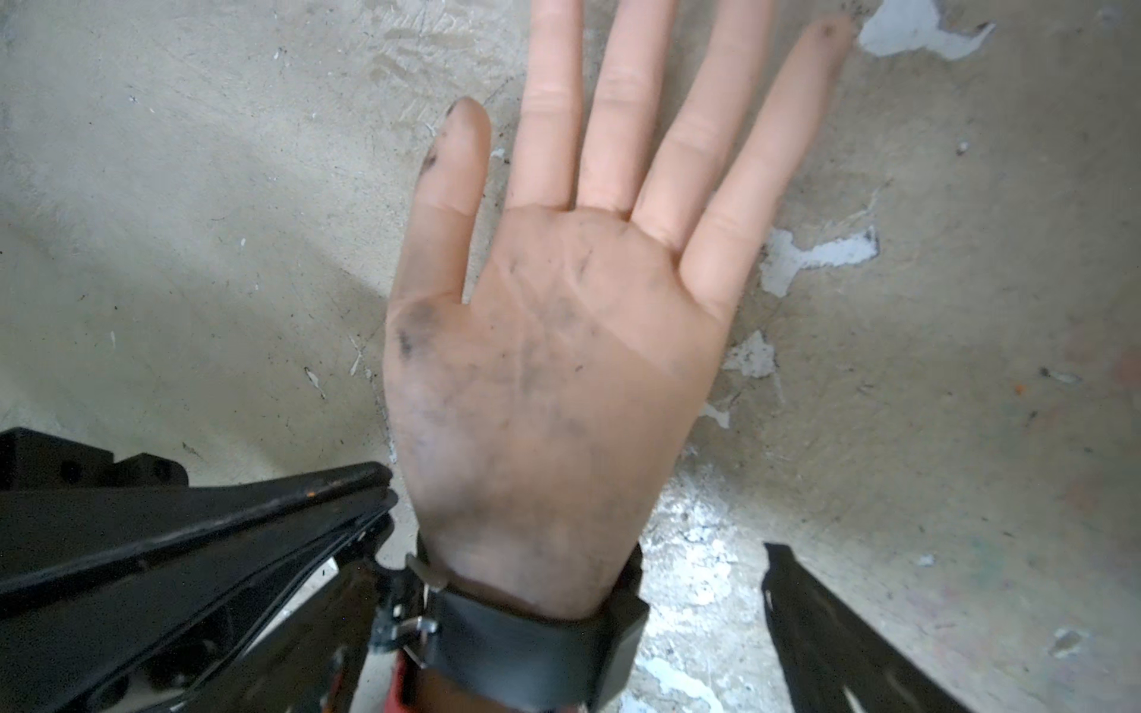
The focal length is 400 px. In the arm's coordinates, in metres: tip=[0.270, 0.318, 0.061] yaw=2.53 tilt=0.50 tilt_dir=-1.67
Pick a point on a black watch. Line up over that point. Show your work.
Black watch: at (529, 662)
Spot straight below the gripper: (570, 583)
Error right in the image ~ -0.008 m
Error up in the image ~ -0.017 m
Image right, in the arm's axes = (cos(yaw), sin(yaw)) = (cos(2.53), sin(2.53)) = (-0.819, 0.574)
Image up, in the arm's axes = (-sin(yaw), cos(yaw)) = (-0.574, -0.819)
Move = error right * image right + error up * image up = -0.008 * (-0.819, 0.574) + (-0.017) * (-0.574, -0.819) = (0.016, 0.009) m
New position = tip + move = (0.270, 0.318) + (0.016, 0.009) = (0.286, 0.327) m
Length of the move = sqrt(0.016**2 + 0.009**2) = 0.018 m
Lined up before the move (within 0.02 m)? 0.018 < 0.02, so yes
